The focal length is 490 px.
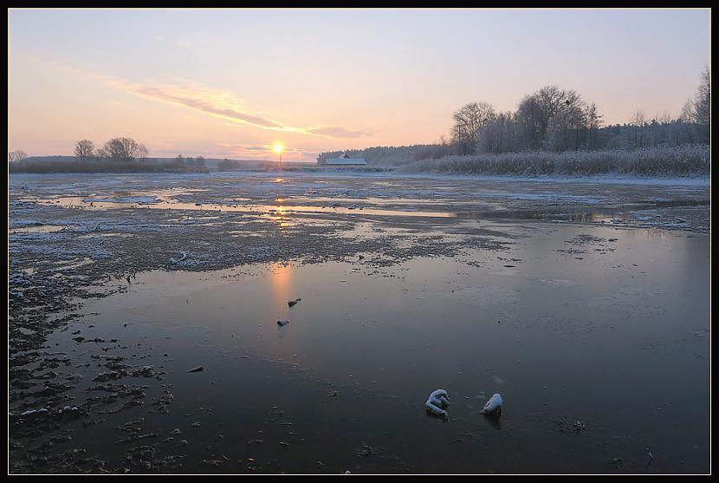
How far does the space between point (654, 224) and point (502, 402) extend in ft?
43.2

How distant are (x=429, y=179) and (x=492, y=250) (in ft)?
143

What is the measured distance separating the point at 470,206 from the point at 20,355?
1864 centimetres

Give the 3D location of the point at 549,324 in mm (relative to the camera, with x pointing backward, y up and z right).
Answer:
(-5984, -1019, 2329)

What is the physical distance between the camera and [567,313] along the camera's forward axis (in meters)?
6.39

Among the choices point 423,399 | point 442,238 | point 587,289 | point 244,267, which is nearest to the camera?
point 423,399

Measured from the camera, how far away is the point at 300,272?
28.6 ft

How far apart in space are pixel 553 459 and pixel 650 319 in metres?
3.68

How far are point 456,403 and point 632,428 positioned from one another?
4.31 feet

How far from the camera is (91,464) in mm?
3264

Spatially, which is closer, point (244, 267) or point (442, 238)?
point (244, 267)

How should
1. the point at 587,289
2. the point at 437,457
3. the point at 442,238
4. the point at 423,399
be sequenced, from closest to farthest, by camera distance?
1. the point at 437,457
2. the point at 423,399
3. the point at 587,289
4. the point at 442,238

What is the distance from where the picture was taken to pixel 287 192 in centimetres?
3272

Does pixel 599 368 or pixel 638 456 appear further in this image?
pixel 599 368

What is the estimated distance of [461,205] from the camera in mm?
21812

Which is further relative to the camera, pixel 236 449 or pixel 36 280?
pixel 36 280

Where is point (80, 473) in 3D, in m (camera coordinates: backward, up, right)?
(-3.17, -1.50, -1.81)

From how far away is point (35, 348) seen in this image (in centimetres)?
517

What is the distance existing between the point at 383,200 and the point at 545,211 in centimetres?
837

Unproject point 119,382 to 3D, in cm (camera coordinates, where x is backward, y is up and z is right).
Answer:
(-446, -129, -219)

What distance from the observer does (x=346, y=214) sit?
1812cm

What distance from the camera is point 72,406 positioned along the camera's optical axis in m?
4.02

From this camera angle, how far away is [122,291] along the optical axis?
7.41 m
